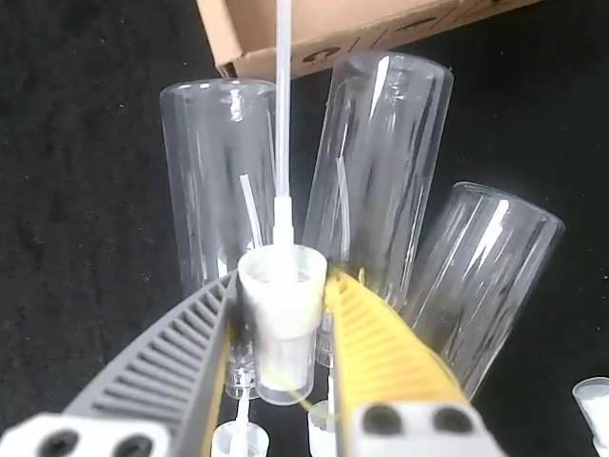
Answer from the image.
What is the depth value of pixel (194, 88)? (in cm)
14.2

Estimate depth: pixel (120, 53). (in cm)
18.0

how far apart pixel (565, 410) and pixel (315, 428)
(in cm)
11.6

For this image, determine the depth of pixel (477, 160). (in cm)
18.6

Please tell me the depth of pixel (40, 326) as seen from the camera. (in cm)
18.6

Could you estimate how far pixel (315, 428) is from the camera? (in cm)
18.4

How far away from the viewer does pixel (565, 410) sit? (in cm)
19.7

